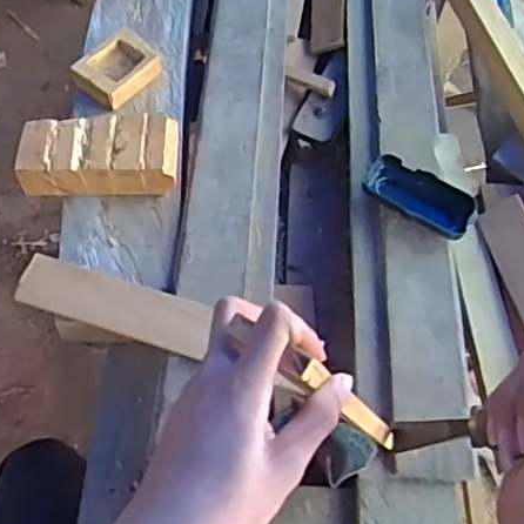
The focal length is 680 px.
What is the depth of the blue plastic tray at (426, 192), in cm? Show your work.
Opposite edges: (369, 169), (469, 222)
True size ≈ 11.6 cm
Apparent size = √((469 - 369)² + (222 - 169)²) = 113 px
Depth = focal length · true size / apparent size = 680 · 11.6 / 113 = 69.8 cm
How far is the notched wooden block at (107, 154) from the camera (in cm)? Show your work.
Opposite edges: (15, 156), (180, 154)
True size ≈ 16.7 cm
Apparent size = √((180 - 15)² + (156 - 154)²) = 165 px
Depth = focal length · true size / apparent size = 680 · 16.7 / 165 = 68.8 cm
